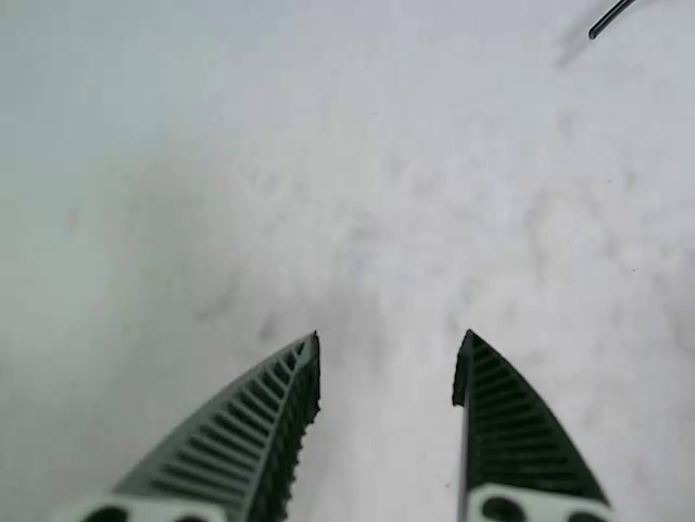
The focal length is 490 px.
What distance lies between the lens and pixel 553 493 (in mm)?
80

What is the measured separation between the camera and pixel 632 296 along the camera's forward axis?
0.158 metres

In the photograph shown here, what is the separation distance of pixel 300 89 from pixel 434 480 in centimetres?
14.8

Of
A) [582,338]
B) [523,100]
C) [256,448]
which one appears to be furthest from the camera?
[523,100]

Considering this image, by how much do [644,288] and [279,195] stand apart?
0.417ft

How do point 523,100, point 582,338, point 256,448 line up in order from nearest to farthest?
1. point 256,448
2. point 582,338
3. point 523,100

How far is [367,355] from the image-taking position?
0.165 metres

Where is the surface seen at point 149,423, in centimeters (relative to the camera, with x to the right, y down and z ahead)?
(-6.4, 5.7, 17.0)

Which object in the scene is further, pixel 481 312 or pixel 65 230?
pixel 65 230

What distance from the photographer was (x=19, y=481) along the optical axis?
17.0 centimetres

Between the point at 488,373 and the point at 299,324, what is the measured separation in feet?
0.250

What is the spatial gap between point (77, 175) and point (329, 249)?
0.109 meters

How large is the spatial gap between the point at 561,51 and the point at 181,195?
0.152 m

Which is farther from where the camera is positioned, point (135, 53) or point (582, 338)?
point (135, 53)

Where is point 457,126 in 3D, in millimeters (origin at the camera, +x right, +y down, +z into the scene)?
(44, -47, 182)

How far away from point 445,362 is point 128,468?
112mm

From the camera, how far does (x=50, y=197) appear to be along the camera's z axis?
0.656ft

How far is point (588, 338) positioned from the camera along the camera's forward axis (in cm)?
15.7

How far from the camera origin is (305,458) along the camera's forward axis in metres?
0.159

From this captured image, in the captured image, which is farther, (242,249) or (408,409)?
(242,249)

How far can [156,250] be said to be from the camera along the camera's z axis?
0.613 ft

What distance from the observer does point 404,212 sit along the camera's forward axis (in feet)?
0.579

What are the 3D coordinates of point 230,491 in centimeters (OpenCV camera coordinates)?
(-1.7, 3.7, 7.8)
